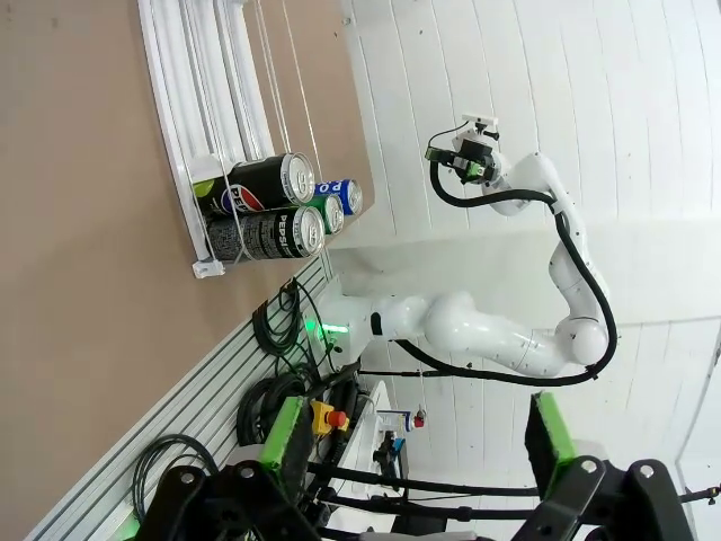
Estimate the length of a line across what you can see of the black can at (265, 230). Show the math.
True span ≈ 5.1 cm
Edges: (264, 212), (267, 258)
Apparent span = sqrt((267 - 264)^2 + (258 - 212)^2) = 46 px
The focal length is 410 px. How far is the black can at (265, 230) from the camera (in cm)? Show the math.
Depth = focal length * true span / apparent span = 410 * 5.1 / 46 = 45.5 cm
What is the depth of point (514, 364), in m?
0.863
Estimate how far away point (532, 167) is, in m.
0.835
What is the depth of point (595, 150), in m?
1.567
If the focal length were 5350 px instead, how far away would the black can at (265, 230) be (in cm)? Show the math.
Depth = focal length * true span / apparent span = 5350 * 5.1 / 46 = 593.2 cm
